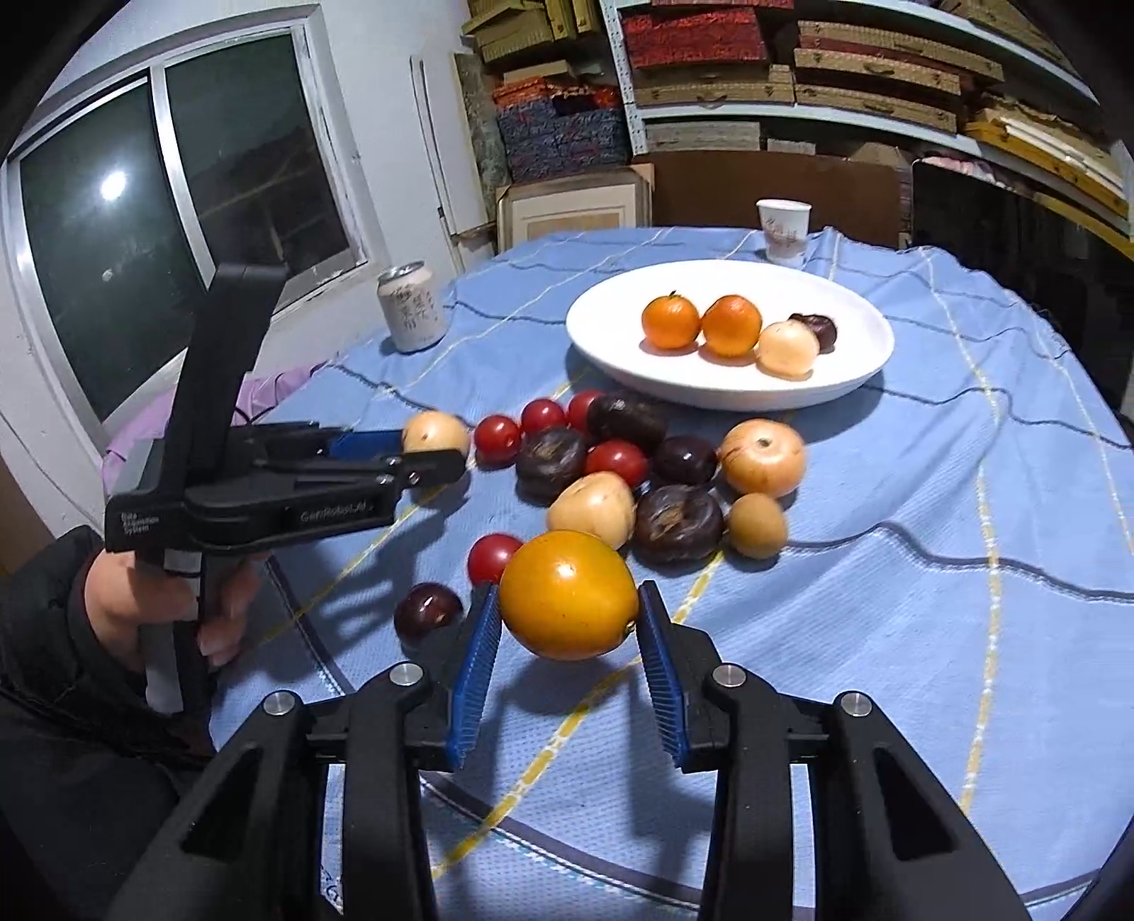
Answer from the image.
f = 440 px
the orange fruit seen at (567, 594)_width:
0.038 m
